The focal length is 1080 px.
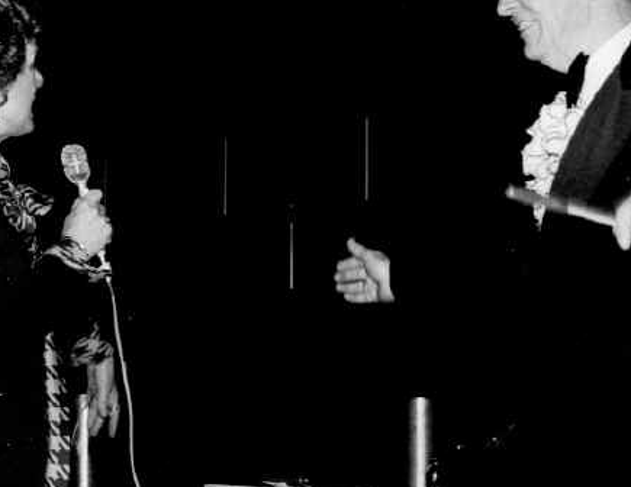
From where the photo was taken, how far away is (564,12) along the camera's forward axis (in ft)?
5.60

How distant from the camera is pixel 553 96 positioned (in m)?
1.89

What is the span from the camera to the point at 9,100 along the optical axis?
1.77 m

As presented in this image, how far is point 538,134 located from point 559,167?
20 centimetres

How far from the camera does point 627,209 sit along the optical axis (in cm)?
138

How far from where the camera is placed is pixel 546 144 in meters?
1.81

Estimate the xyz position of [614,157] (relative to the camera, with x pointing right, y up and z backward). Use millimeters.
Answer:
(419, 121, -1514)

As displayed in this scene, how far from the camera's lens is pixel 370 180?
2.28 m

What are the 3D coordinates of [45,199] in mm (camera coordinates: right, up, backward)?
(-439, 72, -1770)

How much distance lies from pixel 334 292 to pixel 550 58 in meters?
0.87

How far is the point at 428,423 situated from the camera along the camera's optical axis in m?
2.37

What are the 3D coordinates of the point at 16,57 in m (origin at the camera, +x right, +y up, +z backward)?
(-0.48, 0.30, -1.76)

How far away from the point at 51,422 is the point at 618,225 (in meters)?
0.90

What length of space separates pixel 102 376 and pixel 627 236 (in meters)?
1.17

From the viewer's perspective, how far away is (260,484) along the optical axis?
250 cm

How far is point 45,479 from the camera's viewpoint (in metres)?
1.68
